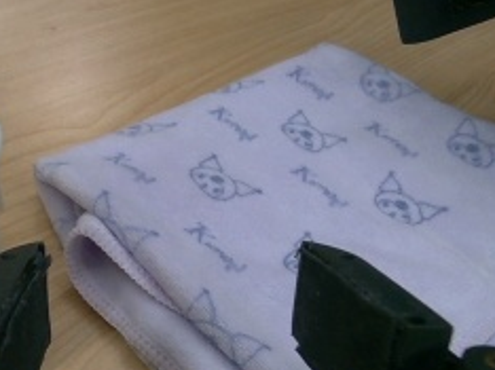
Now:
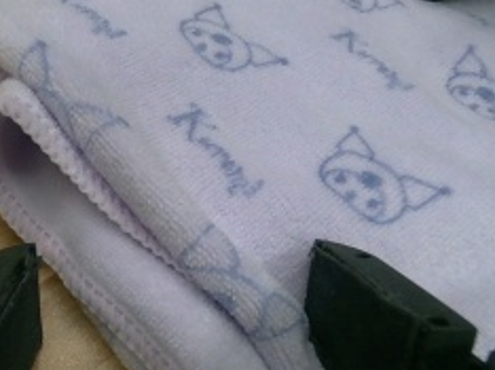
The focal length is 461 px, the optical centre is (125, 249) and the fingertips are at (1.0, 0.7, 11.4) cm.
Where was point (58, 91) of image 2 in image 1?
[116, 220]
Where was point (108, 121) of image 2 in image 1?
[146, 235]
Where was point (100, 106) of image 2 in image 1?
[141, 227]
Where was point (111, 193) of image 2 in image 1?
[149, 278]
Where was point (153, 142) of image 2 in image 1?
[177, 249]
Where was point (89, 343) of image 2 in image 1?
out of view
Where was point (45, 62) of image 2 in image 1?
[108, 203]
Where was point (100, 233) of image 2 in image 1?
[145, 304]
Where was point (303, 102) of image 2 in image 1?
[272, 218]
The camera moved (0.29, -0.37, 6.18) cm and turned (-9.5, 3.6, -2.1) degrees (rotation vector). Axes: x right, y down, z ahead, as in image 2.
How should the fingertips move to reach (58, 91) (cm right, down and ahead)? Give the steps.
Same point in image 1: (116, 220)
Lens distortion: small
Corrected for the turn = (116, 220) rotated by (9.5, -3.6, 2.1) degrees = (89, 141)
Disparity in y = 141 − 91 = 50 px
Pixels from centre = 141 − 249 = -108 px
Depth = (focal length × move down − pixels from centre × move ahead) / disparity = (461 × (-0.37) − (-108) × 6.18) / 50 = (-170.57 − (-667.44)) / 50 = 496.87 / 50 = 9.9 cm
Right of the camera = (x − centre x) × depth / focal length = (58 − 125) × 9.9 / 461 = -1.4 cm
Down from the camera = (y − centre y) × depth / focal length = (91 − 249) × 9.9 / 461 = -3.4 cm
Offset = (right, down, depth) − fingertips = (-1.4, -3.4, 9.9) − (1.0, 0.7, 11.4) = (-2.4, -4.1, -1.5) cm
Would the fingertips close on that exact spot? no
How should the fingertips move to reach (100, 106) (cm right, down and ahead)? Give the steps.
Same point in image 1: (141, 227)
Lens distortion: small
Corrected for the turn = (141, 227) rotated by (9.5, -3.6, 2.1) degrees = (114, 149)
Disparity in y = 149 − 106 = 43 px
Pixels from centre = 149 − 249 = -100 px
Depth = (focal length × move down − pixels from centre × move ahead) / disparity = (461 × (-0.37) − (-100) × 6.18) / 43 = (-170.57 − (-618)) / 43 = 447.43 / 43 = 10.4 cm
Right of the camera = (x − centre x) × depth / focal length = (100 − 125) × 10.4 / 461 = -0.6 cm
Down from the camera = (y − centre y) × depth / focal length = (106 − 249) × 10.4 / 461 = -3.2 cm
Offset = (right, down, depth) − fingertips = (-0.6, -3.2, 10.4) − (1.0, 0.7, 11.4) = (-1.6, -3.9, -1.0) cm
Would the fingertips close on that exact spot? no
